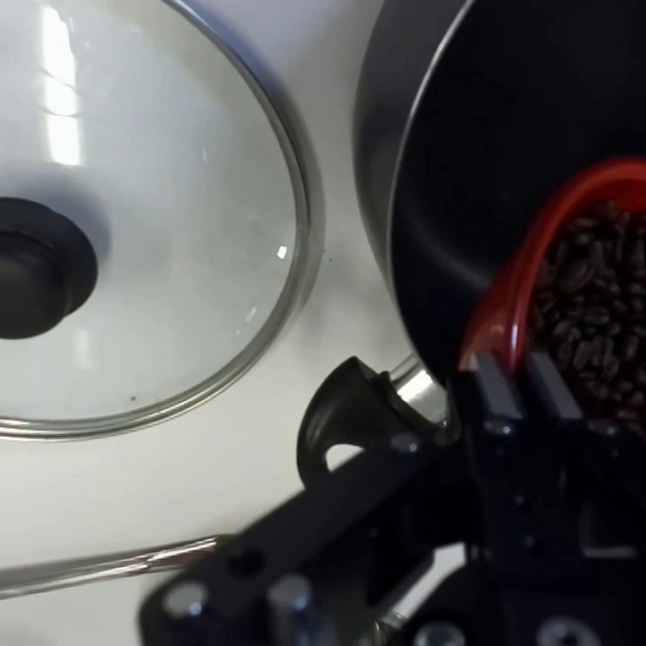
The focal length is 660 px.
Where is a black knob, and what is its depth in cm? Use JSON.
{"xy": [14, 254], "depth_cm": 24.7}
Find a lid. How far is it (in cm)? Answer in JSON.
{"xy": [62, 203], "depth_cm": 29.0}
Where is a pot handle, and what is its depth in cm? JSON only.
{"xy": [370, 405], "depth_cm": 26.4}
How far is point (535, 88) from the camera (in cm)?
30.9
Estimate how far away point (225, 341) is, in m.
0.354
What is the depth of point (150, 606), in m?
0.084
